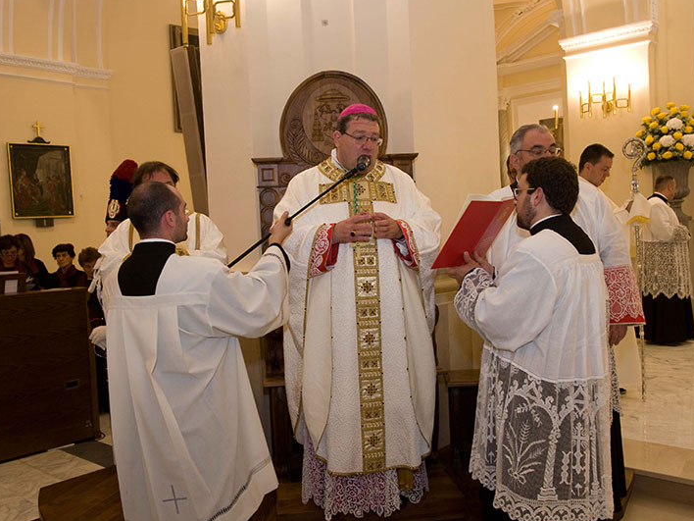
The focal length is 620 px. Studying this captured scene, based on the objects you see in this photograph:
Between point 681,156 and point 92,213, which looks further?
point 92,213

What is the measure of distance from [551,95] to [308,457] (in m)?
14.2

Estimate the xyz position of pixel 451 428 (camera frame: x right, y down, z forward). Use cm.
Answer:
(66, 106, 392)

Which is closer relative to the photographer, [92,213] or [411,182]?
[411,182]

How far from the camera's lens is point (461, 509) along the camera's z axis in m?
3.20

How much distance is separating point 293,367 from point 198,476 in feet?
3.55

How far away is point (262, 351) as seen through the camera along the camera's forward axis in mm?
4222

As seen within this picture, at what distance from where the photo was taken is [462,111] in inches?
178

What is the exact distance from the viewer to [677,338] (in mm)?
6961

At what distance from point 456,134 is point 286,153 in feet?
4.12

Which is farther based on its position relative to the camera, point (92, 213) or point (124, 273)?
point (92, 213)

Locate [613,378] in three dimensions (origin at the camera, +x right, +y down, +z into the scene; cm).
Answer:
(132, 58, 305)

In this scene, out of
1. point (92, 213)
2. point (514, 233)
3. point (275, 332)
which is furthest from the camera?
point (92, 213)

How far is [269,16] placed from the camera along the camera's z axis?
4339 millimetres

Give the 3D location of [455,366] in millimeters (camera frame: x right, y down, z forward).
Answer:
(764, 746, 4359)

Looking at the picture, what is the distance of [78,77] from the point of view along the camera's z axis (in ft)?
29.6

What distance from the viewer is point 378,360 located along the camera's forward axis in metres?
3.14

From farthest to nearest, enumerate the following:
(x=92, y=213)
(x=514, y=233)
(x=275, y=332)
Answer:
(x=92, y=213)
(x=275, y=332)
(x=514, y=233)

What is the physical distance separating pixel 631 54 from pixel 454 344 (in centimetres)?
569

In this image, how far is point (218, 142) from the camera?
14.4 feet

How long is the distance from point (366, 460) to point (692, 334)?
5657 mm

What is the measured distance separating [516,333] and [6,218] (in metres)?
7.63

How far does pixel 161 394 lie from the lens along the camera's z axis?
89.9 inches
